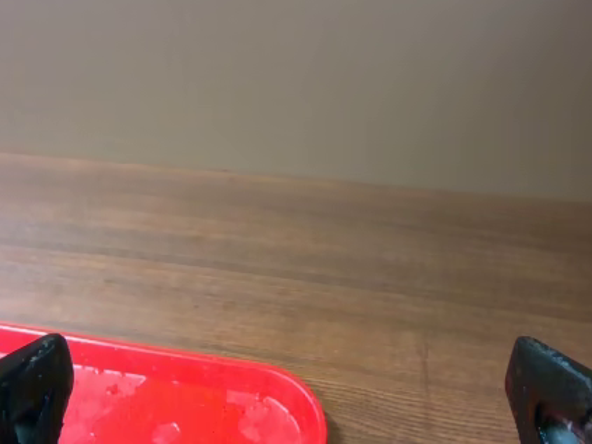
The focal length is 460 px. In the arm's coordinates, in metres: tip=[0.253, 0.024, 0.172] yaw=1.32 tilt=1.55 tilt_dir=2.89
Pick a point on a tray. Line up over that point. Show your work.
Tray: at (158, 395)
Where the gripper would land: below the picture
Gap right in the picture ~ -0.079 m
Gap up in the picture ~ 0.140 m
Picture right, in the arm's axes = (cos(yaw), sin(yaw)) = (cos(1.32), sin(1.32)) = (0.248, 0.969)
Picture up, in the arm's axes = (-sin(yaw), cos(yaw)) = (-0.969, 0.248)
Move = gap right * picture right + gap up * picture up = -0.079 * (0.248, 0.969) + 0.140 * (-0.969, 0.248) = (-0.155, -0.042) m
Target = tip + move = (0.253, 0.024) + (-0.155, -0.042) = (0.098, -0.018) m
Distance to move = sqrt((-0.155)**2 + (-0.042)**2) = 0.161 m
Lined up before moving (within 0.02 m)? 0.161 >= 0.02, so no
